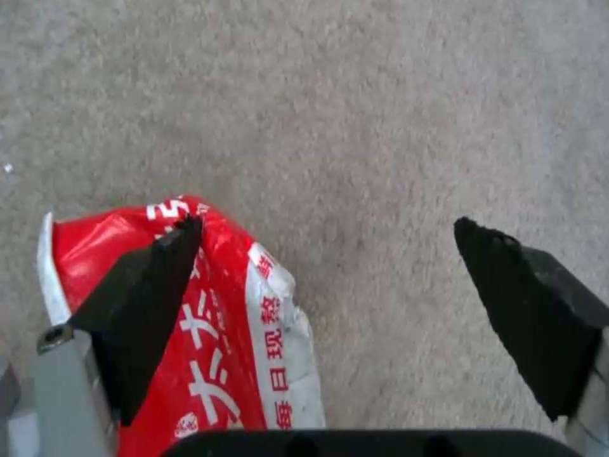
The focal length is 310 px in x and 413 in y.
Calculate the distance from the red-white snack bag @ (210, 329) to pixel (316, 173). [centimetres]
About 8.7 cm.
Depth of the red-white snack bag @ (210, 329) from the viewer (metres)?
It's about 0.130 m away.
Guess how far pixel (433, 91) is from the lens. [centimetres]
Somewhere near 21.8 cm.
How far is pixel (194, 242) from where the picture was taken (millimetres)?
Approximately 120 mm.
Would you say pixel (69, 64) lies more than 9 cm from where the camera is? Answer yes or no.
Yes.
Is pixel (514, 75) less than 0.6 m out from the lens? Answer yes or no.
Yes.
